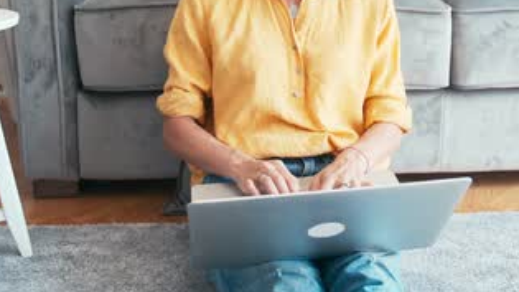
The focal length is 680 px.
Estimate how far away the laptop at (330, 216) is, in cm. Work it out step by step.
Opposite edges: (187, 227), (449, 219)
Actual size: about 31.2 cm
Size in pixels = sqrt((449 - 187)^2 + (227 - 219)^2) = 262 px
Depth = focal length * actual size / size in pixels = 680 * 31.2 / 262 = 81.0 cm
